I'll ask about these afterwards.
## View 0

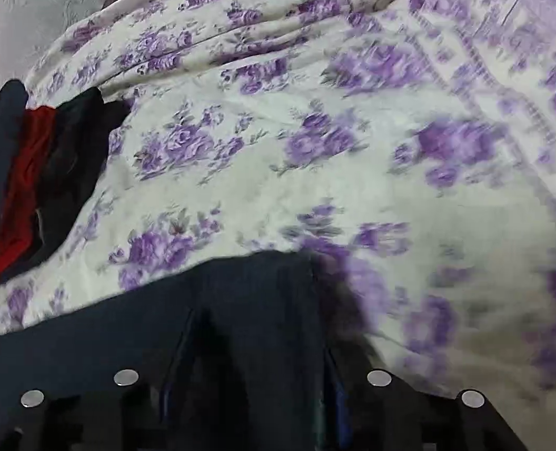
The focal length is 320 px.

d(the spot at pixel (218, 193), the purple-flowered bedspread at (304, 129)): 5.9 centimeters
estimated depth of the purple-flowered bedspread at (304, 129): 17.4 centimeters
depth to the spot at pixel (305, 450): 8.0 centimeters
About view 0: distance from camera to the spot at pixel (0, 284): 20.1 centimeters
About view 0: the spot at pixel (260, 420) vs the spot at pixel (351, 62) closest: the spot at pixel (260, 420)
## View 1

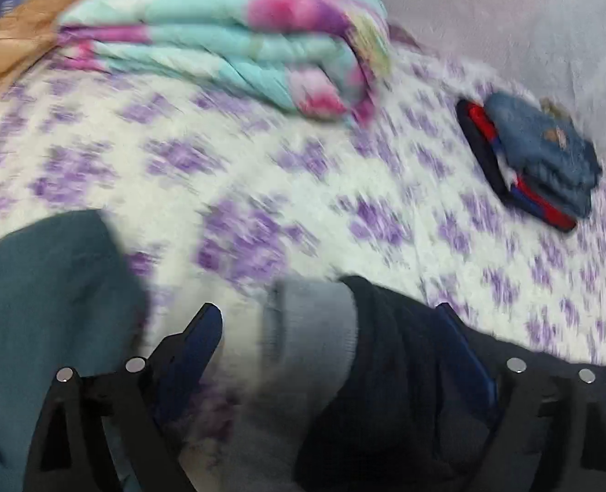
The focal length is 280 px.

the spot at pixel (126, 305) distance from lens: 10.7 centimeters
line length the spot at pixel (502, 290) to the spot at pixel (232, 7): 36.7 centimeters
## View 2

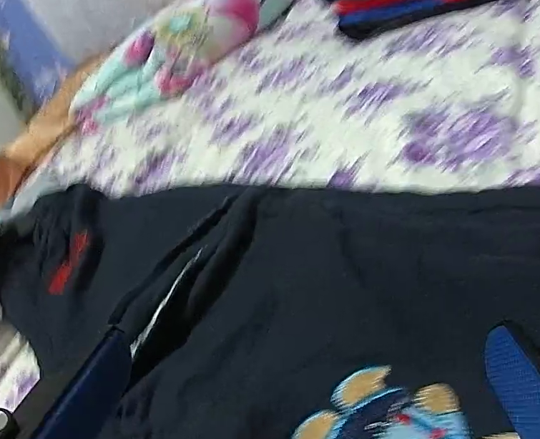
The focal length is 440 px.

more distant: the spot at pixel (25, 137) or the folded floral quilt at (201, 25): the spot at pixel (25, 137)
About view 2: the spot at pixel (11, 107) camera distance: 166.4 centimeters
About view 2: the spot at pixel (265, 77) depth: 47.1 centimeters
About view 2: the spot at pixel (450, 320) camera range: 11.8 centimeters
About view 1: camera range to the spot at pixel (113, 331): 9.6 centimeters
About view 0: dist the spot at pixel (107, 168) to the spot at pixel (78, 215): 4.4 centimeters
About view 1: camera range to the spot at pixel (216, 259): 14.7 centimeters
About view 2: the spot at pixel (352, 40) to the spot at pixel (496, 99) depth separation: 20.9 centimeters
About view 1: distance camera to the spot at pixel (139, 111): 19.0 centimeters
